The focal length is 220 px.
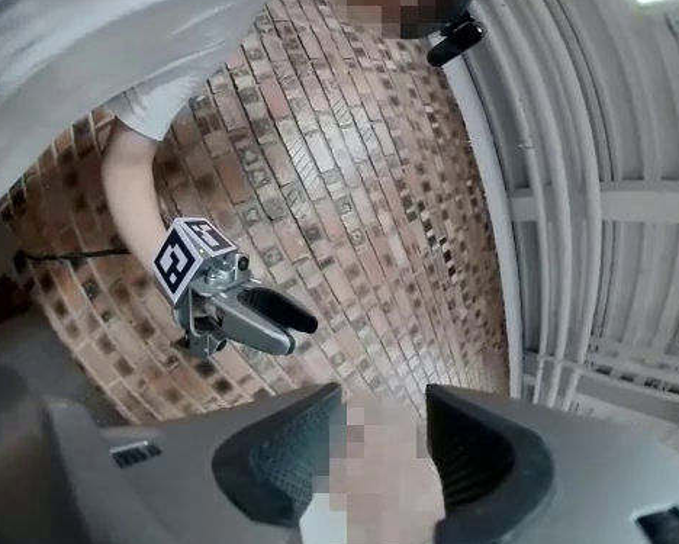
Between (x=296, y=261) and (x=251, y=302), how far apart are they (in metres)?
0.326

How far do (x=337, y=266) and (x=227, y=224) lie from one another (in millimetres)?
310

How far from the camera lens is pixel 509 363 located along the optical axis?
1.363 meters

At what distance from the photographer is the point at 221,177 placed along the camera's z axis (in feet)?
1.587

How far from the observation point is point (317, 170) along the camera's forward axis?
580 millimetres

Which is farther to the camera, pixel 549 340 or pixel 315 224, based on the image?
pixel 549 340

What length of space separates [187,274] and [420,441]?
1.289 metres

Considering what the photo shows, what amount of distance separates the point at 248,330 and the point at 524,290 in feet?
7.086

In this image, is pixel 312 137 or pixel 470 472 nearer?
pixel 470 472

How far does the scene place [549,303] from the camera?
3.262ft

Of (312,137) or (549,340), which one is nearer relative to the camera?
(312,137)

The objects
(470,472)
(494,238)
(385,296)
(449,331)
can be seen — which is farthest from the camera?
(494,238)

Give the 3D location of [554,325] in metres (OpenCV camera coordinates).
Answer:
(1.462, 0.371, 1.036)

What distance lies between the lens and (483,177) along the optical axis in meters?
0.916

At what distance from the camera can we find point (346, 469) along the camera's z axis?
0.735 metres

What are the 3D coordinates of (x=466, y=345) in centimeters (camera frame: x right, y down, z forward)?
(66.6, 39.9, 99.8)

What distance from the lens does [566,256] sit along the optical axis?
780 millimetres

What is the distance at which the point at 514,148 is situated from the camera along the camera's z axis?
1075mm

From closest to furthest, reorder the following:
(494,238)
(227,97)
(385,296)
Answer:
1. (227,97)
2. (385,296)
3. (494,238)

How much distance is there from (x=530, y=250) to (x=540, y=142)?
3.116ft

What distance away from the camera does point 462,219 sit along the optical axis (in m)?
0.870

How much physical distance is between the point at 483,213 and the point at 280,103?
3.323ft

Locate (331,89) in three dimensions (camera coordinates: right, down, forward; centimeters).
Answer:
(-4.4, -55.4, 56.2)
